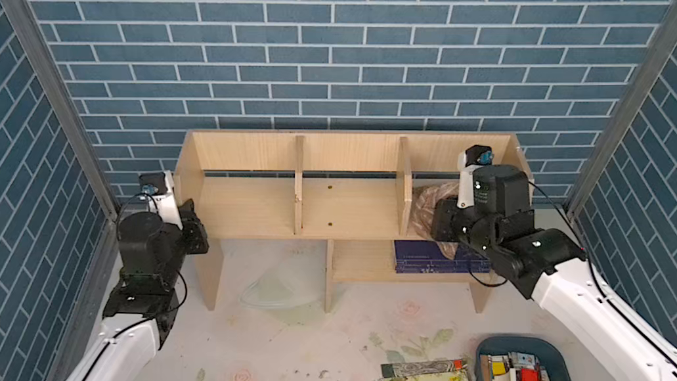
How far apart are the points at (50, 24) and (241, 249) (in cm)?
57.8
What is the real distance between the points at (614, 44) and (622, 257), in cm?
45.0
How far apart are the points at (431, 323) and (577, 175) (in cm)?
56.0
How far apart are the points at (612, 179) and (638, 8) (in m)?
0.374
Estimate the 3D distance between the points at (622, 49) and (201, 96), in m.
0.854
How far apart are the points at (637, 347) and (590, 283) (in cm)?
8.2
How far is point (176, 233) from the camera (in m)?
0.733
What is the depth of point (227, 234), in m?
0.849
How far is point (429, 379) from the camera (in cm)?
92.4
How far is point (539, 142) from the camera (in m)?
1.117
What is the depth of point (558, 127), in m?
1.090
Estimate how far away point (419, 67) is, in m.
0.979
